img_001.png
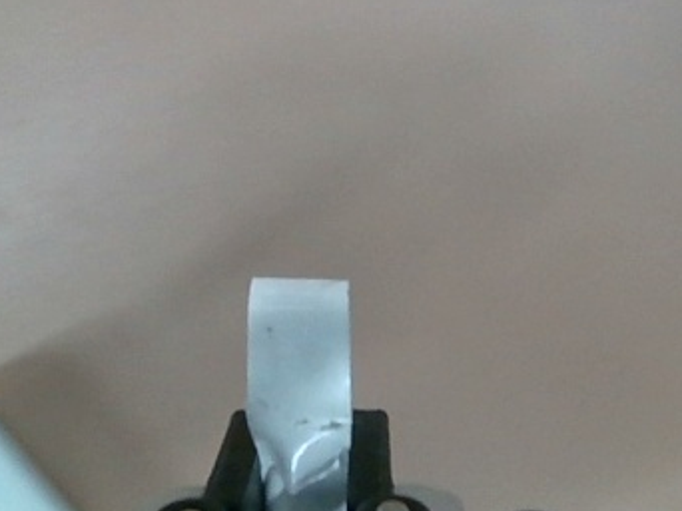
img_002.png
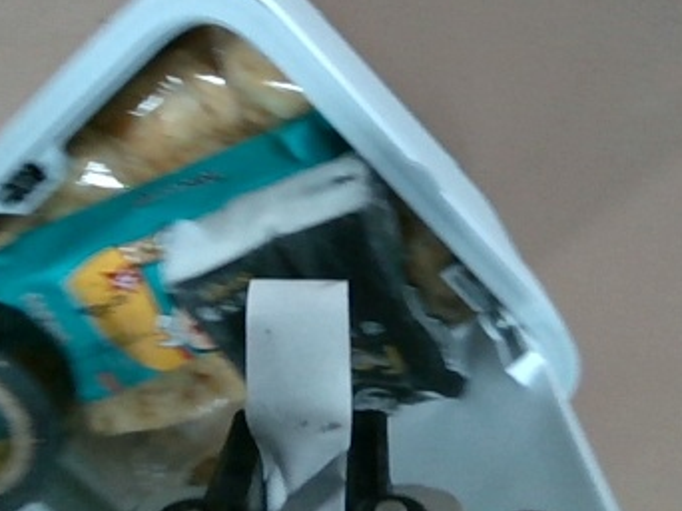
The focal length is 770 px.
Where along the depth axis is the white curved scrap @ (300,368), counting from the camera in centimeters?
15.2 cm

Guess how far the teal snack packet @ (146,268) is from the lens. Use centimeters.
20.0 cm

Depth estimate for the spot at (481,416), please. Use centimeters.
20.2 cm

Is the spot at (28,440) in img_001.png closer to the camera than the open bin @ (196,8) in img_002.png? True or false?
false

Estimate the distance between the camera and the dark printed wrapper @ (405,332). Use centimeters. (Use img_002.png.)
18.9 cm

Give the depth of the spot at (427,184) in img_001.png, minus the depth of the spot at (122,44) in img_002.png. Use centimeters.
22.4 cm

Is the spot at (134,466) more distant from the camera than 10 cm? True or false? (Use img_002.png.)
true

